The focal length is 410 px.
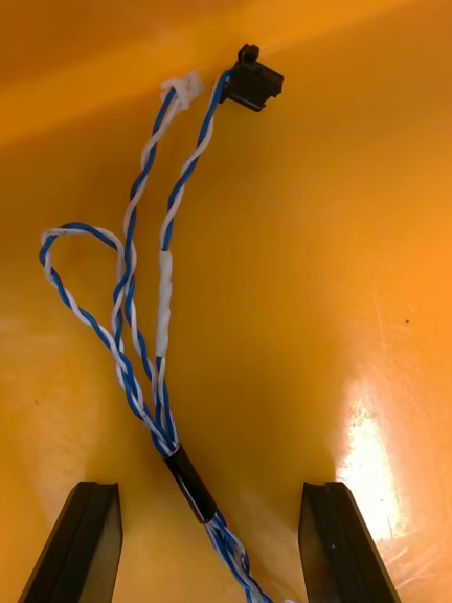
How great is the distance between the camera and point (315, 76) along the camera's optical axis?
8.3 centimetres

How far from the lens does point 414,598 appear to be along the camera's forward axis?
114 millimetres

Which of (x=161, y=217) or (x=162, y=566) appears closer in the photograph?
(x=161, y=217)

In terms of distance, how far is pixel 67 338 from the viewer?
0.09 m

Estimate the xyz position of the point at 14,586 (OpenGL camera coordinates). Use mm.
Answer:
(-56, -75, -107)

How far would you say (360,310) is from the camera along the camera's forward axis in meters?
0.10

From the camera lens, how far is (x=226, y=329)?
94 millimetres

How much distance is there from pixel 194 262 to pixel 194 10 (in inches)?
1.96

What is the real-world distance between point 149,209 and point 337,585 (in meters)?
0.08

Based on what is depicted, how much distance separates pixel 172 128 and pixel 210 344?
4.7 cm

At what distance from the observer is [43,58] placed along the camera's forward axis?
3.13 inches

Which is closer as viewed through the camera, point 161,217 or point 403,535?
point 161,217

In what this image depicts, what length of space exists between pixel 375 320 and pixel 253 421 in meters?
0.04

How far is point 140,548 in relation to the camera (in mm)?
106

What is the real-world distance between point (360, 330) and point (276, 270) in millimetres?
24

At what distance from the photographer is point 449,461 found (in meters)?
0.10

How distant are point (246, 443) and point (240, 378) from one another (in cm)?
1.7

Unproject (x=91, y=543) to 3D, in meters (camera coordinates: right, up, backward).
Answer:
(-0.027, -0.048, -0.081)

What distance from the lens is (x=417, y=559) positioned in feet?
0.37

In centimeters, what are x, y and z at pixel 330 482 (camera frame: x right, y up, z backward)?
(2.6, -4.5, -10.3)
